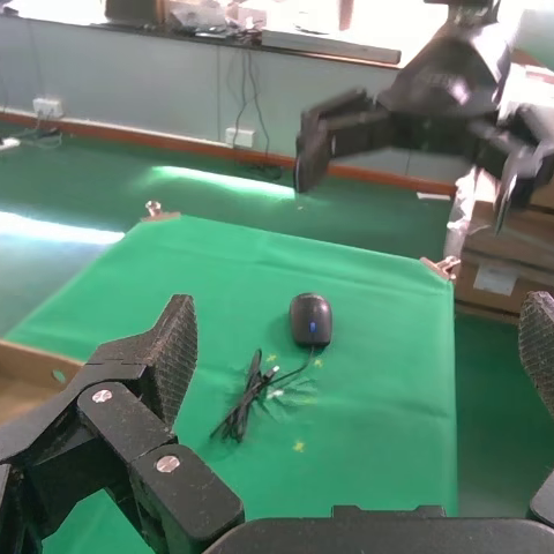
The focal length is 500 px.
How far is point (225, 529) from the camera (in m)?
0.074
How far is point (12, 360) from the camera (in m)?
0.500
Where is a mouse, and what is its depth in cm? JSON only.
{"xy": [312, 317], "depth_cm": 54.7}
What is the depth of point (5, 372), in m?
0.508
